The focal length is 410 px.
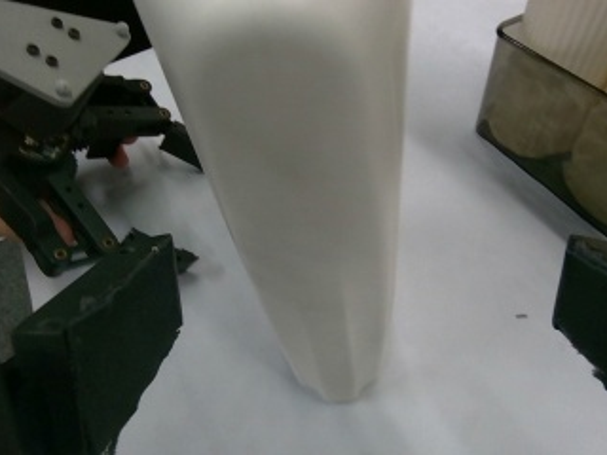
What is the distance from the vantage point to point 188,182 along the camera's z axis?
0.973 feet

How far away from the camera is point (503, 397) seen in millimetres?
188

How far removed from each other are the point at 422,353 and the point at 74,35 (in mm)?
224

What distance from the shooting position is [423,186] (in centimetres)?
26.5

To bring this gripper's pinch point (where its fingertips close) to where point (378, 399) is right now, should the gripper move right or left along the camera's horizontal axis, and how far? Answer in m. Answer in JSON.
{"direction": "right", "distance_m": 0.020}

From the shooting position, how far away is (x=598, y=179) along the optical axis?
212 millimetres

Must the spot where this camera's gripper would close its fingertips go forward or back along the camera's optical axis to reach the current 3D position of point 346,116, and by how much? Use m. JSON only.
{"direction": "back", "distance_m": 0.033}

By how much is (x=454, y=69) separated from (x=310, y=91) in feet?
0.999

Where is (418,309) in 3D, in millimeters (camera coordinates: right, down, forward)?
(62, 44, 219)

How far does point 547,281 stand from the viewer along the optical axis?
0.217 m

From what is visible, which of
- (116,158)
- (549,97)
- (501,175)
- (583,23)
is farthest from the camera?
(116,158)

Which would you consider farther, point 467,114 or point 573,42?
point 467,114

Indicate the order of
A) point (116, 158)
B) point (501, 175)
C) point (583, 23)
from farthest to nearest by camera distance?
point (116, 158), point (501, 175), point (583, 23)

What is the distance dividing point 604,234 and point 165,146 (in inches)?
10.88

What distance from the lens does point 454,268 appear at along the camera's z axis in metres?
0.230

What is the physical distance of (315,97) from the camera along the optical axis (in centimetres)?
7.4

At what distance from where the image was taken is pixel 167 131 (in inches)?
10.85

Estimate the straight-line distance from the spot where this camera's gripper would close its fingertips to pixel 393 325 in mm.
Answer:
118

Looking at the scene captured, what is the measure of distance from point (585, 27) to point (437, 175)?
0.112 metres

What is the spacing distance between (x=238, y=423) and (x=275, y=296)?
0.349 ft

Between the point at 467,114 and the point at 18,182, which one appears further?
the point at 467,114

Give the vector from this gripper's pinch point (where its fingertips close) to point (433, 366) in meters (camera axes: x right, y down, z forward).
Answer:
(0.049, 0.063, 0.089)

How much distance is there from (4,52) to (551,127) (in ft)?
0.871

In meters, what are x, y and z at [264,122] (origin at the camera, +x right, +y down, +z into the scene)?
(-0.007, -0.020, 0.077)

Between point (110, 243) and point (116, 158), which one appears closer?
point (110, 243)

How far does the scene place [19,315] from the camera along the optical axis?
1.053 m

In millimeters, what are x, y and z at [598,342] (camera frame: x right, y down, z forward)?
(56, 22, 75)
